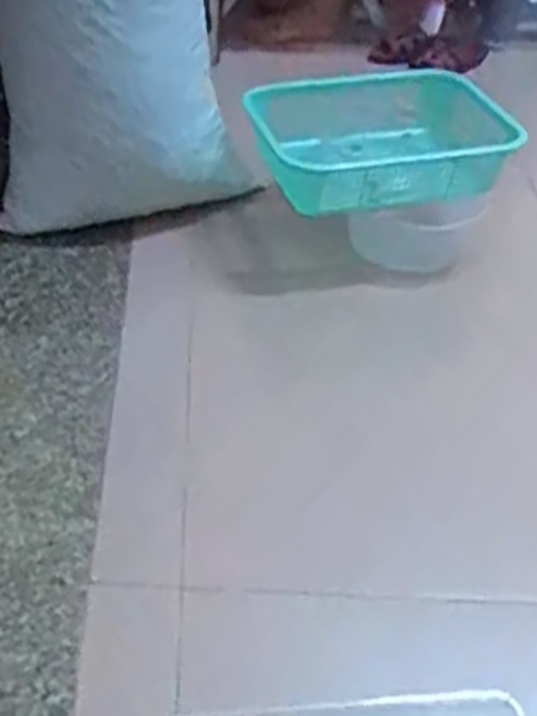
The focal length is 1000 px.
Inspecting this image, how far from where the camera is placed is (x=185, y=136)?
169.8 cm

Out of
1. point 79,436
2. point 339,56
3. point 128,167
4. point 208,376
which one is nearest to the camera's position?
point 79,436

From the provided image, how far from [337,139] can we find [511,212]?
32.8cm

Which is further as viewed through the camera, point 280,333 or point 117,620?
point 280,333

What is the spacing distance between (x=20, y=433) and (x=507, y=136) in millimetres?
892

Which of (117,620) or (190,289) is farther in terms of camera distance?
(190,289)

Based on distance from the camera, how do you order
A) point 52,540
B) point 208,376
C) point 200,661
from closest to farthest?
point 200,661 → point 52,540 → point 208,376

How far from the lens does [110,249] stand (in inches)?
66.50

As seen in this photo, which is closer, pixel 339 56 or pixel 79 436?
pixel 79 436

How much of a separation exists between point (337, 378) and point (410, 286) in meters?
0.191

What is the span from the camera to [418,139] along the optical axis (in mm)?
1861

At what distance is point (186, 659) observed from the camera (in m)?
1.026

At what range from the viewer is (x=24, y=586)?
1.111 meters

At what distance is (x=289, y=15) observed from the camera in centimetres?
269.4

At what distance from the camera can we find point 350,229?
64.73 inches

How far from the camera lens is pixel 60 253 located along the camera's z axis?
168.9 centimetres

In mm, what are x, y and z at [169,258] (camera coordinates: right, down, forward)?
(-163, -164, 1647)

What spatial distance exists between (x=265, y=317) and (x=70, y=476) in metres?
0.455

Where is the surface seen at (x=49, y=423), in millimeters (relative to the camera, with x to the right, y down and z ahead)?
(-298, 90, 1343)

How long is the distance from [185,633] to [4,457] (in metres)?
0.380

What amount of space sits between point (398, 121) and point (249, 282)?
0.464 metres

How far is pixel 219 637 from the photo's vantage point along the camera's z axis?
103.8cm

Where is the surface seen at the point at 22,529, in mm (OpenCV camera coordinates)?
(-295, 206, 1185)
